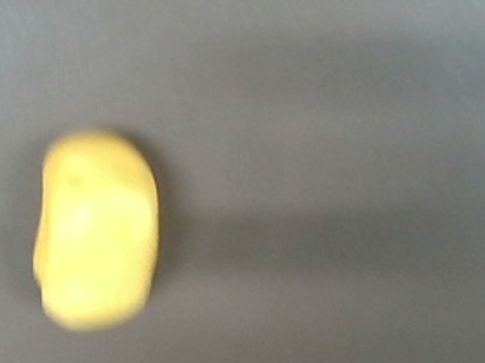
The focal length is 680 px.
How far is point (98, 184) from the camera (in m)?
0.289
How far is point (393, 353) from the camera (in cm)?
35.9
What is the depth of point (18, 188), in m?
0.341
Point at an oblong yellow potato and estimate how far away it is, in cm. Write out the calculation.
Location: (98, 224)
Opposite edges: (95, 131), (95, 329)
Size in pixels = 329 - 131 = 198 px
Real size ≈ 9.0 cm
Depth = focal length · real size / size in pixels = 680 · 9.0 / 198 = 30.9 cm
